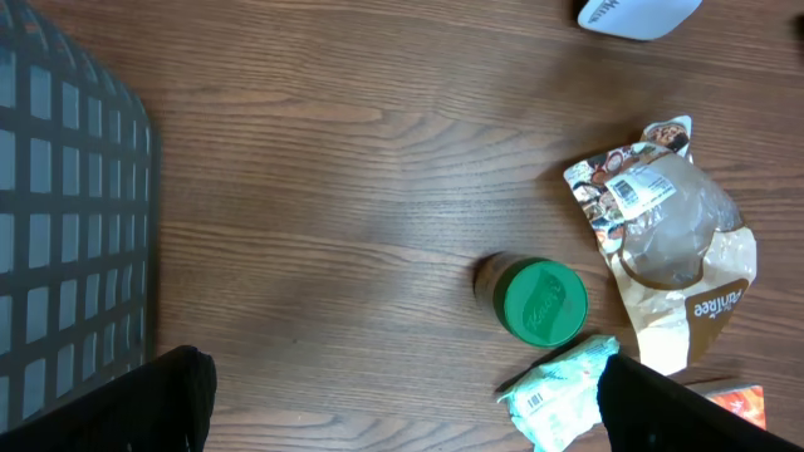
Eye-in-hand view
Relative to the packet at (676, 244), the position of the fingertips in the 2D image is lower.
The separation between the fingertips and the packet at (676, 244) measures 357 mm.
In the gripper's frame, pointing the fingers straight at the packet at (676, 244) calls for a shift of 241 mm to the right and 99 mm down.
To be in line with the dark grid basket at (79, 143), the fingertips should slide 178 mm to the left.
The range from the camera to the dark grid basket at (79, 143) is 222 mm.
